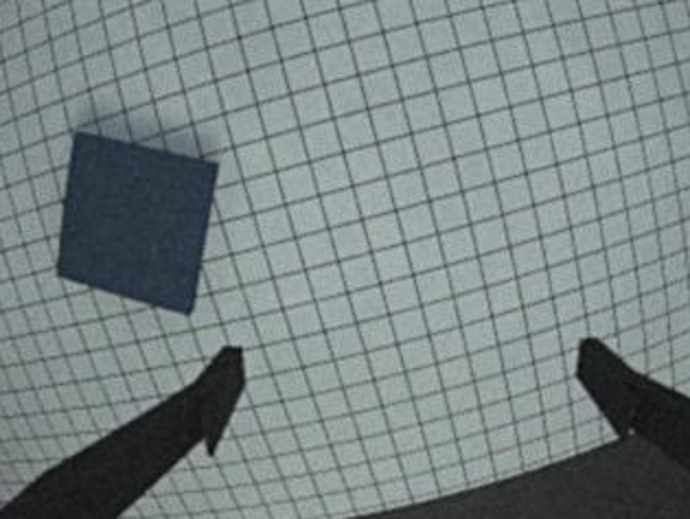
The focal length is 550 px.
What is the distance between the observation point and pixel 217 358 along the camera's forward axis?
14.6 cm

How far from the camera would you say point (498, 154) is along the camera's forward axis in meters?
0.211

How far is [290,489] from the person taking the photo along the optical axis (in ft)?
0.823

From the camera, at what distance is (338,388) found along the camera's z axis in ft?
0.776

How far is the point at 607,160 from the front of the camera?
0.210 metres

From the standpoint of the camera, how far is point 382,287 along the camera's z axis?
0.738 ft

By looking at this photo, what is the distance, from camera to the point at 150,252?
0.706ft

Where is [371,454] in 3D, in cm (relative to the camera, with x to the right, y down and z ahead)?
(1.2, 9.0, 24.5)

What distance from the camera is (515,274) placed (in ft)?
0.730

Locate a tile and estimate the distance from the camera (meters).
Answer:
(136,222), 0.212 meters
